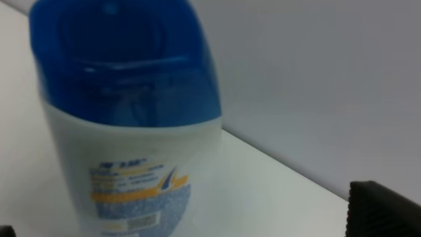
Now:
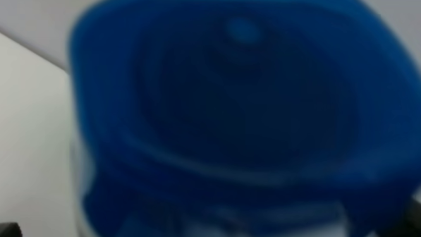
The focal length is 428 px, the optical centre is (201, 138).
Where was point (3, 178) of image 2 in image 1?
[24, 119]
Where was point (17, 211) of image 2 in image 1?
[36, 144]
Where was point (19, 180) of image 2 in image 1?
[37, 122]
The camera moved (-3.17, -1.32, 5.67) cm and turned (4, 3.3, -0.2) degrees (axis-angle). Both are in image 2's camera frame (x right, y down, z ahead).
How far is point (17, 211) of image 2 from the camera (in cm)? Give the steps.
Match in image 1: (36, 144)
Lens distortion: small
Without the rotation = (36, 144) rotated by (-4, -3.3, 0.2) degrees = (6, 174)
Shift in y = 174 − 211 = -37 px
Pixels from centre = 174 − 138 = 36 px
Depth = (focal length × move down − pixels from centre × move ahead) ÷ shift = (428 × (-1.32) − 36 × 5.67) ÷ (-37) = (-564.96 − 204.12) ÷ (-37) = -769.08 ÷ (-37) = 20.8 cm
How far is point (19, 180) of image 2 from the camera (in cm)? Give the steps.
Match in image 1: (37, 122)
Lens distortion: small
Without the rotation = (37, 122) rotated by (-4, -3.3, 0.2) degrees = (8, 151)
Shift in y = 151 − 180 = -29 px
Pixels from centre = 151 − 138 = 13 px
Depth = (focal length × move down − pixels from centre × move ahead) ÷ shift = (428 × (-1.32) − 13 × 5.67) ÷ (-29) = (-564.96 − 73.71) ÷ (-29) = -638.67 ÷ (-29) = 22.0 cm
